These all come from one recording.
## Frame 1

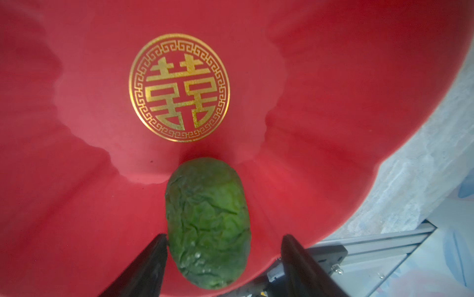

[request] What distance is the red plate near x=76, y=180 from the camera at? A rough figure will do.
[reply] 106 millimeters
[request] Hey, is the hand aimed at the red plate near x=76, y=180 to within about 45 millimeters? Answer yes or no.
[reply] no
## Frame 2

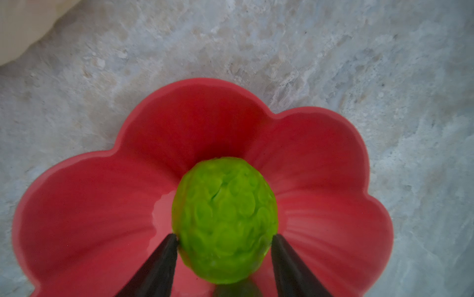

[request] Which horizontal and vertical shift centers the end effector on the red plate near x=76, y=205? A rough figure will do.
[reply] left by 91 millimeters; up by 14 millimeters
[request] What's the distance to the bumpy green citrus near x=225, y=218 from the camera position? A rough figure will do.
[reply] 90 millimeters
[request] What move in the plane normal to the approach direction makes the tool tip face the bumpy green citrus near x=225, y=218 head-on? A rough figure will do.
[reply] left by 2 millimeters; up by 16 millimeters
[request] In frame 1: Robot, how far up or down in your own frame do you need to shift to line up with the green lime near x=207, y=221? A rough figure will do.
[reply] up by 16 millimeters
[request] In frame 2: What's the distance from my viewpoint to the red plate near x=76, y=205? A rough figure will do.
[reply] 100 millimeters
